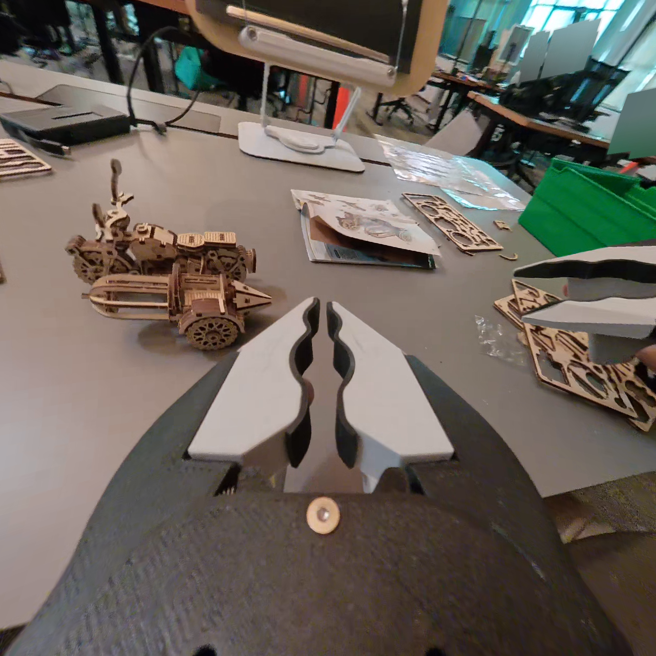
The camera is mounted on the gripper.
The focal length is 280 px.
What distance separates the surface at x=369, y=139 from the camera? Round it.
Roughly 0.66 metres from the viewpoint.
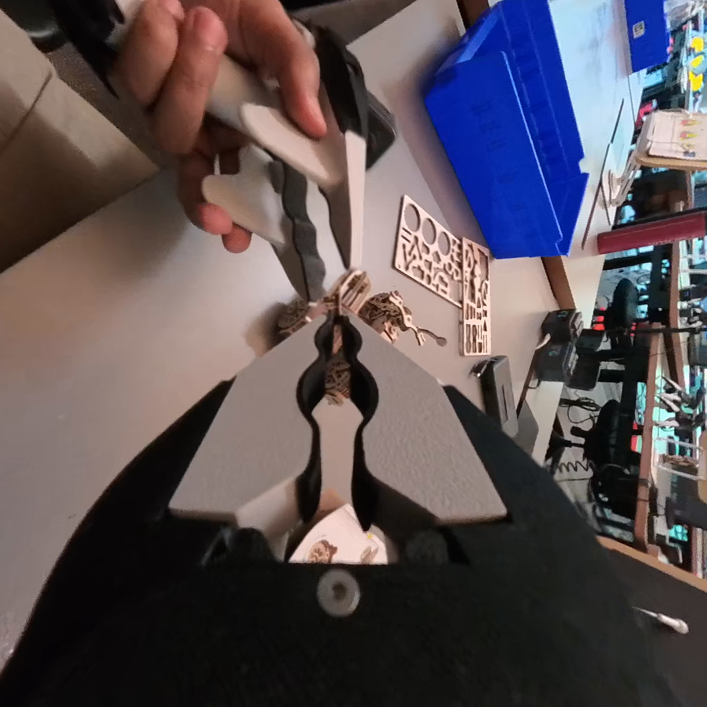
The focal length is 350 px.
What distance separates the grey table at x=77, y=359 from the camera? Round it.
Roughly 0.20 metres from the viewpoint.
